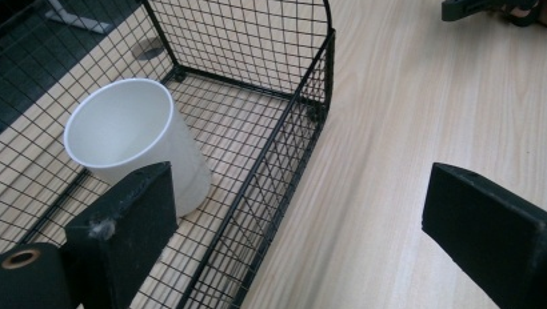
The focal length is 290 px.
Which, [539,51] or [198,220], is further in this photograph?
[539,51]

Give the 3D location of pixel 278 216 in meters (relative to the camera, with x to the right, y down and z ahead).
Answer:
(0.004, 0.053, 0.249)

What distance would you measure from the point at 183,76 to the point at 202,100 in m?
0.05

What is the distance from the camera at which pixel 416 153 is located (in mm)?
273

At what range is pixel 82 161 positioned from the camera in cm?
17.3

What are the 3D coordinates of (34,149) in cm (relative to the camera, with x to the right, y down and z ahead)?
(-27.4, -0.5, 32.6)

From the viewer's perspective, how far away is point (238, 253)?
240mm

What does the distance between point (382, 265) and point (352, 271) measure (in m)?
0.02

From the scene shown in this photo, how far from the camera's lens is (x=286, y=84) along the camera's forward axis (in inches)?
13.41

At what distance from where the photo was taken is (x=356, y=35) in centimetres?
37.5

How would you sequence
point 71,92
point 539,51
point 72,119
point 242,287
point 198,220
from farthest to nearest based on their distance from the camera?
point 71,92 → point 539,51 → point 198,220 → point 242,287 → point 72,119

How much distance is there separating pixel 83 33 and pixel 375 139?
1.78m

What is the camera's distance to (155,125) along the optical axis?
242 mm

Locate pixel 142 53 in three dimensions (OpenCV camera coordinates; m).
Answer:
(-0.186, -0.143, 0.407)

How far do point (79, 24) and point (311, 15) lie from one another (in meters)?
1.65

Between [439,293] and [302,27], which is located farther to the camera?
[302,27]

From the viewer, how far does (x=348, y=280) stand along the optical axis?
22.1cm

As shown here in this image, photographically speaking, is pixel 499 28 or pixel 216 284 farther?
pixel 499 28

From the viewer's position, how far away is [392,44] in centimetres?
35.8

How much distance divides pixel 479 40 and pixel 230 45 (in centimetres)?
30.8

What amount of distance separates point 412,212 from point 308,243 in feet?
0.30

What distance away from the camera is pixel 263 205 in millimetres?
259

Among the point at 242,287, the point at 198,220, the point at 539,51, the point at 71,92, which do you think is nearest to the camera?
the point at 242,287
